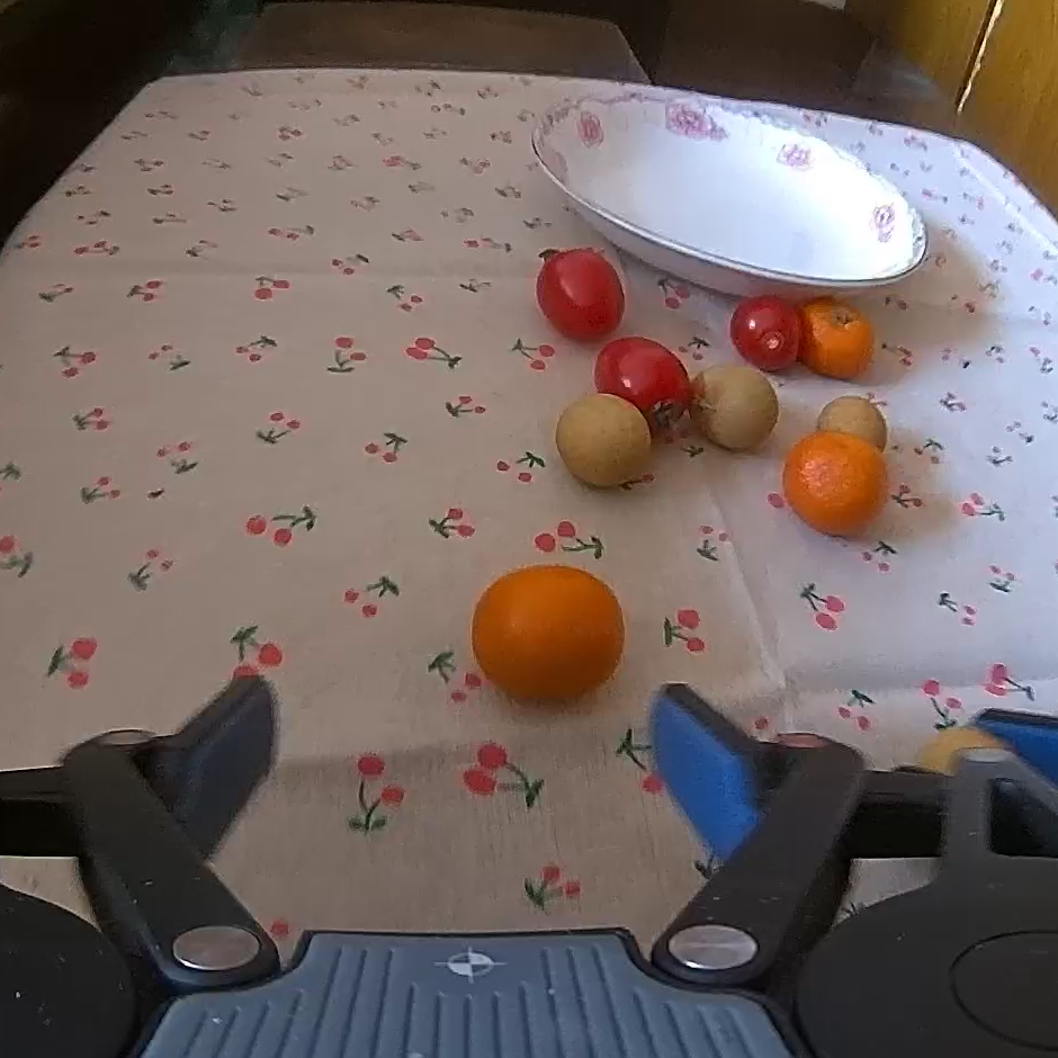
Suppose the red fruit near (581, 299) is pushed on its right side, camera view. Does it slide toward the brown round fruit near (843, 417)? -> no
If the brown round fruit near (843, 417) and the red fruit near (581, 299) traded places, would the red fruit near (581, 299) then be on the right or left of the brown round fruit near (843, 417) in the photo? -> right
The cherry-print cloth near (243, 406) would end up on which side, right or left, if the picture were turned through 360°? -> left
